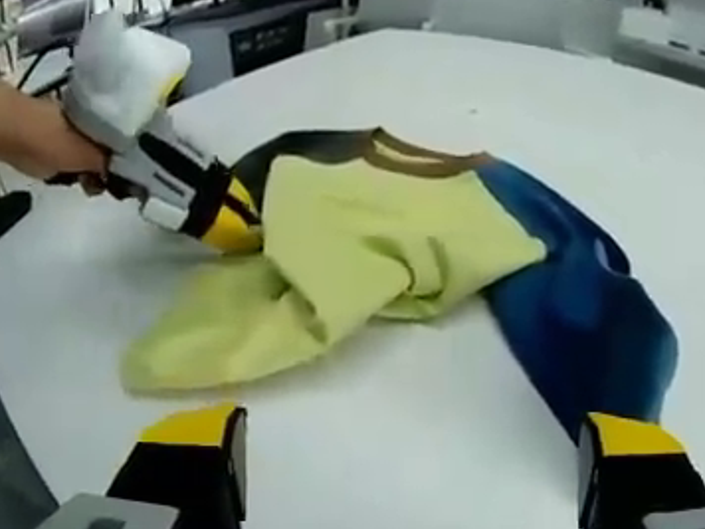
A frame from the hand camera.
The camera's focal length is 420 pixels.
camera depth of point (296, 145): 17 inches
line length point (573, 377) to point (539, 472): 2 inches
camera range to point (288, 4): 83 inches
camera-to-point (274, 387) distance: 9 inches
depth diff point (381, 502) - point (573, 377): -1 inch
